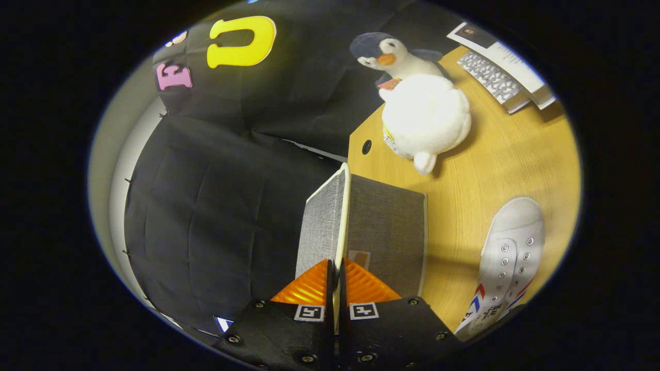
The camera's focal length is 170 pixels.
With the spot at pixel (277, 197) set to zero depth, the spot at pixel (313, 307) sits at -80.6 centimetres.
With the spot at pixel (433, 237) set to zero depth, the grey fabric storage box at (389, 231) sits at -3.4 centimetres.
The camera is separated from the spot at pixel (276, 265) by 77.8 centimetres.
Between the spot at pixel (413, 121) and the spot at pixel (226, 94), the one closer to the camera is the spot at pixel (413, 121).
